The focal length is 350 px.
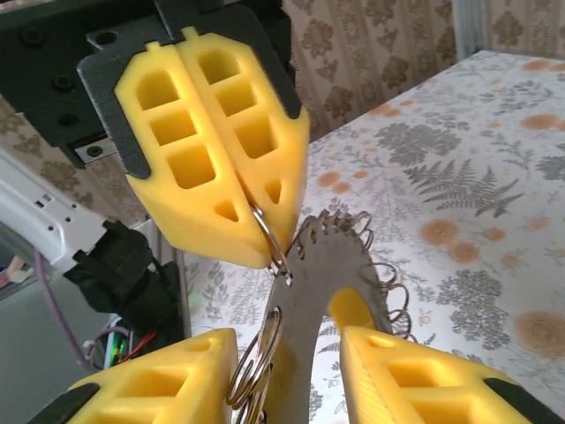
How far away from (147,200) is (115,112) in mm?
24

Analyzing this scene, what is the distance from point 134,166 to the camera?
0.275 ft

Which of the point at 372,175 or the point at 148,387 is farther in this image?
the point at 372,175

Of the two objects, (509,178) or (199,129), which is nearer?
(199,129)

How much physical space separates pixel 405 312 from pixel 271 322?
11.35 inches

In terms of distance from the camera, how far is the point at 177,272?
53.2 cm

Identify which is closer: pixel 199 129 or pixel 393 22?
pixel 199 129

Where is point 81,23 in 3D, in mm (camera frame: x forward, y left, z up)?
(98, 58, 54)

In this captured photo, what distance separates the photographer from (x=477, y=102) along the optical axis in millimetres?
569

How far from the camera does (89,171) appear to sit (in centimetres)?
65.9

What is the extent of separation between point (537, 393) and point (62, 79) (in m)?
0.343

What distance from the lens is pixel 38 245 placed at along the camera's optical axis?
36.0 cm

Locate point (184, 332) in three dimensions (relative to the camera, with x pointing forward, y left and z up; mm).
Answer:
(435, 127, -153)

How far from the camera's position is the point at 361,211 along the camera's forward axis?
479 millimetres

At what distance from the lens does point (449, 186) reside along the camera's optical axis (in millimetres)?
448

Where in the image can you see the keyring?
[391, 275]

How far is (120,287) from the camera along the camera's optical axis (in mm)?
387

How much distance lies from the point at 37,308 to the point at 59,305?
0.190 feet
